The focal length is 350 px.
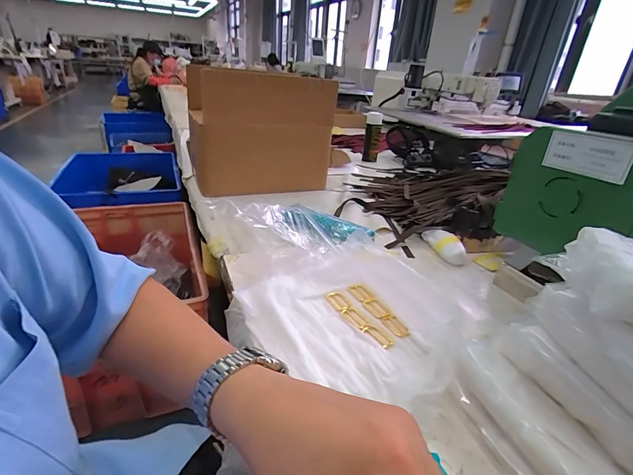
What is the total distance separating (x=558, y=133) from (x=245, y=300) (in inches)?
17.92

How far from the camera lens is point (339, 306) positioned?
555mm

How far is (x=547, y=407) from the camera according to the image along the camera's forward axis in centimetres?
34.6

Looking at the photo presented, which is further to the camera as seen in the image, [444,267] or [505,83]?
[505,83]

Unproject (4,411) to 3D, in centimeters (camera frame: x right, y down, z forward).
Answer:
(-16.6, 9.2, 18.3)

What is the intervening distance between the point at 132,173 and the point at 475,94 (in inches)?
95.47

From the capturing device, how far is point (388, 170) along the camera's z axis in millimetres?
1356

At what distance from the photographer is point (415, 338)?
1.654 ft

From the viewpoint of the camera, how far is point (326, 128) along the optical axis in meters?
0.98

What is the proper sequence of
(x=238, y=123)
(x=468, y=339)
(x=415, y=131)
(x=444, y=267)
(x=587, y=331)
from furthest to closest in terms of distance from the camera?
(x=415, y=131)
(x=238, y=123)
(x=444, y=267)
(x=468, y=339)
(x=587, y=331)

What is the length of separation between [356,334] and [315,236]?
0.22m

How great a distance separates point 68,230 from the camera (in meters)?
0.29

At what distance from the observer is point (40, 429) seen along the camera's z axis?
0.20 m

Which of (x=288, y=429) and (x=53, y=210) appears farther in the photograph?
(x=53, y=210)

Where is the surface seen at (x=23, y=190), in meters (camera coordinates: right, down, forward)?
(-0.227, -0.036, 0.268)

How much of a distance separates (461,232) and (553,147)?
0.38 meters

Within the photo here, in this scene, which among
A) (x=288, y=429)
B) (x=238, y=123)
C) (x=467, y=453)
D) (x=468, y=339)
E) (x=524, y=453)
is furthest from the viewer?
(x=238, y=123)

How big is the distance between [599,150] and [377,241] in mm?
453

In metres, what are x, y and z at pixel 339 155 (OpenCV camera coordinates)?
(0.090, -0.317, 1.334)

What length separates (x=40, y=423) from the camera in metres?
0.20

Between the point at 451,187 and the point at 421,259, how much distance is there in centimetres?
37.9

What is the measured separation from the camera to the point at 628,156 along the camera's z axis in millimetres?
343
